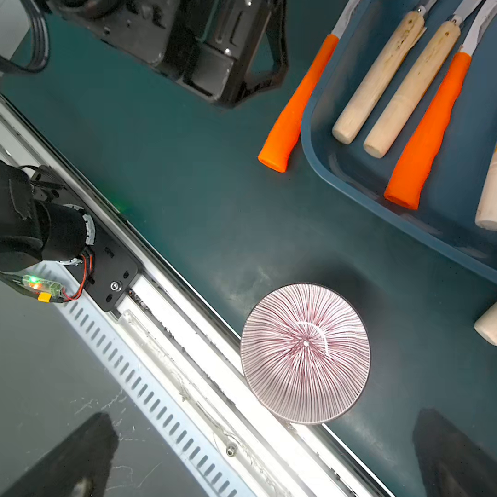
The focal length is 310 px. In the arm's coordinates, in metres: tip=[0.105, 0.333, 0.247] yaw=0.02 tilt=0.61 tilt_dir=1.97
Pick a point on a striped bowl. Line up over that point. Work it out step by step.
Striped bowl: pixel (307, 354)
Going straight down, the gripper lands at: (312, 333)
Offset right in the picture ≈ -0.004 m
Offset up in the picture ≈ -0.018 m
Picture right, in the arm's axes = (cos(yaw), sin(yaw)) = (cos(0.02), sin(0.02)) = (1.000, 0.020)
Picture up, in the arm's axes = (-sin(yaw), cos(yaw)) = (-0.020, 1.000)
Move = offset right · picture right + offset up · picture up = -0.004 · (1.000, 0.020) + (-0.018) · (-0.020, 1.000) = (-0.004, -0.018) m
New position = tip + move = (0.105, 0.333) + (-0.004, -0.018) = (0.101, 0.315) m
Length of the move = √((-0.004)² + (-0.018)²) = 0.018 m
Lined up before moving (within 0.02 m)? 0.018 < 0.02, so yes
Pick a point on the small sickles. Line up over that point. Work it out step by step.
Small sickles: pixel (426, 129)
Going straight down, the gripper lands at: (312, 333)
Offset right in the picture ≈ 0.108 m
Offset up in the picture ≈ 0.179 m
Picture right, in the arm's axes = (cos(yaw), sin(yaw)) = (cos(0.02), sin(0.02)) = (1.000, 0.020)
Picture up, in the arm's axes = (-sin(yaw), cos(yaw)) = (-0.020, 1.000)
Move = offset right · picture right + offset up · picture up = 0.108 · (1.000, 0.020) + 0.179 · (-0.020, 1.000) = (0.104, 0.181) m
New position = tip + move = (0.105, 0.333) + (0.104, 0.181) = (0.209, 0.514) m
Length of the move = √(0.104² + 0.181²) = 0.209 m
Lined up before moving (within 0.02 m)? 0.209 ≥ 0.02, so no
